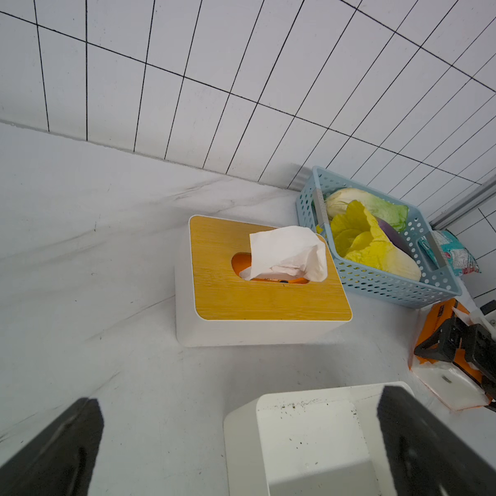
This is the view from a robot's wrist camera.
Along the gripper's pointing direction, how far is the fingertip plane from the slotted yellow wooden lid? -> approx. 183mm
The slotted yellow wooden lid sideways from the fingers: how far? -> right 7mm
